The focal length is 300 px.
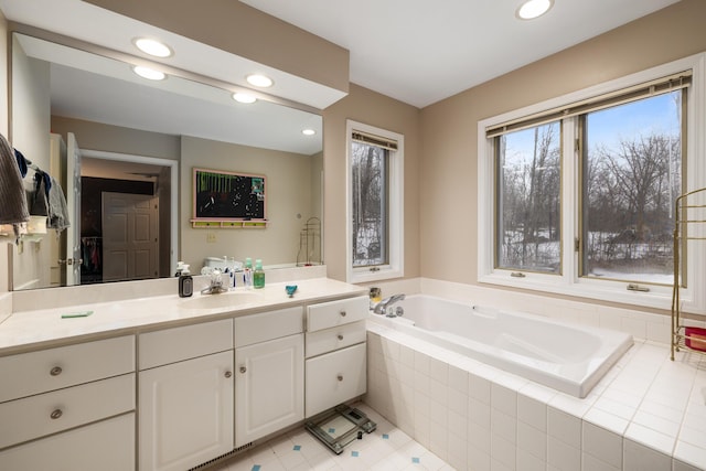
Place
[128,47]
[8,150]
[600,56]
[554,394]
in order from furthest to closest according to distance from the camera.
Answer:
[600,56]
[128,47]
[554,394]
[8,150]

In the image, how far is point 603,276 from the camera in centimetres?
208

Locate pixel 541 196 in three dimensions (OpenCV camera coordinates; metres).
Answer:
(1.47, -0.30, 2.38)

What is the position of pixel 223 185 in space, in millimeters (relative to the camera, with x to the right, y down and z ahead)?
(-855, -327, 2010)

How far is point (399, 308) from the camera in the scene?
8.71 feet

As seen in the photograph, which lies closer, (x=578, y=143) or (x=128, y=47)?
(x=128, y=47)

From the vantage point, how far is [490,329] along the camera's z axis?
94.8 inches

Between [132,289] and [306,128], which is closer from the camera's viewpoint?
[132,289]

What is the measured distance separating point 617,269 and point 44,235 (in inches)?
129

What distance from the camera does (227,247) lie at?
80.0 inches

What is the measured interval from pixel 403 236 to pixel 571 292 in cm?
140

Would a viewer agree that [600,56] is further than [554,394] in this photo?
Yes

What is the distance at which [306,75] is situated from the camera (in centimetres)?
190

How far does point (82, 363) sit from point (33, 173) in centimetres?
92

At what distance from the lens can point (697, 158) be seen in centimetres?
165

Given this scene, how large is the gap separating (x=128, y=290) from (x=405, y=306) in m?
2.08

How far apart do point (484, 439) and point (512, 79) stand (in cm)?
247

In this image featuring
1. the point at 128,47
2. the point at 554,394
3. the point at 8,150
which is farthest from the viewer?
the point at 128,47

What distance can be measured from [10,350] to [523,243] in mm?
2953

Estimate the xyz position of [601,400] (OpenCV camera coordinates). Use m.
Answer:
(1.01, 0.68, 1.24)

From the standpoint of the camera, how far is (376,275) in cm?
281

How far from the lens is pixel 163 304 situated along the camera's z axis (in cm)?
159

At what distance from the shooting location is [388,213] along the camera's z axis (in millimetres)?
3018
